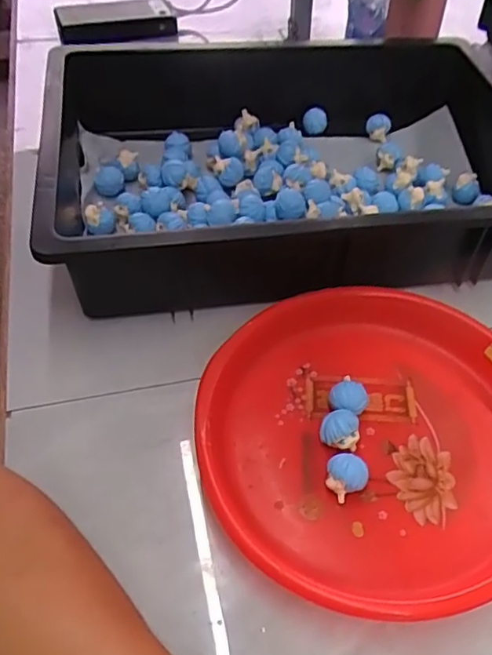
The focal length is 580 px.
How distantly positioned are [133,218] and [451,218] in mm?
278

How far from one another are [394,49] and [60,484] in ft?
1.907

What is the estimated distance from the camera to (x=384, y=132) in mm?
656

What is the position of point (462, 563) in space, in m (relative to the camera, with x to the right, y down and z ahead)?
(0.138, 0.151, 0.352)

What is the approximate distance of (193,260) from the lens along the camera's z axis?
0.435 metres

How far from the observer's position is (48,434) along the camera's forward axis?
428 millimetres

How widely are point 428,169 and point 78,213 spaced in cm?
35.2

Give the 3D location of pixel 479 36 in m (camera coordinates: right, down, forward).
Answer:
(0.361, -0.450, 0.889)

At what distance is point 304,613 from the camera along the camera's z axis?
339mm

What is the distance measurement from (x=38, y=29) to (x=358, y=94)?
45.8cm

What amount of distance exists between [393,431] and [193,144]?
396mm

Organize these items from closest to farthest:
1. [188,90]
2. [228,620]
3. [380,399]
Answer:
[228,620] < [380,399] < [188,90]

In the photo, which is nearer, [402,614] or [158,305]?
[402,614]

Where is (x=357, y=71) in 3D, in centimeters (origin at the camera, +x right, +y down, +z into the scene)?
(13.3, -30.3, 69.1)

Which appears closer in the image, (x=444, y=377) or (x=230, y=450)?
(x=230, y=450)

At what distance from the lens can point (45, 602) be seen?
283 mm

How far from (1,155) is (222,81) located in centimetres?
136.0

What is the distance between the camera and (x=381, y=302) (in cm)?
47.1

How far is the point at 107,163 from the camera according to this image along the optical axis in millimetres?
589

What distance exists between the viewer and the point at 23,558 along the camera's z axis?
29.2 cm

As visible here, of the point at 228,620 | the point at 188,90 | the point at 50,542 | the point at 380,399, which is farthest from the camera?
the point at 188,90

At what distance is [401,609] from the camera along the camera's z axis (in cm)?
31.0
